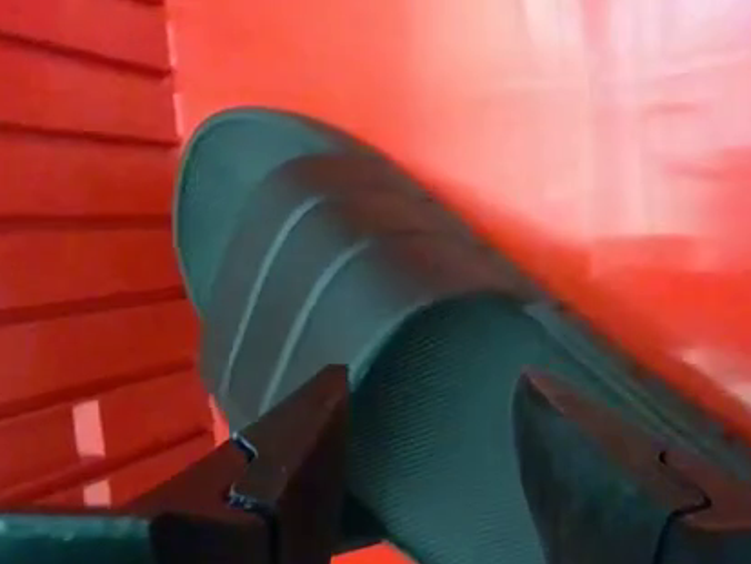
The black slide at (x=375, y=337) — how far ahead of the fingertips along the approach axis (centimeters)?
Approximately 3.9 cm
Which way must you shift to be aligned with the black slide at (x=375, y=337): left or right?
Left
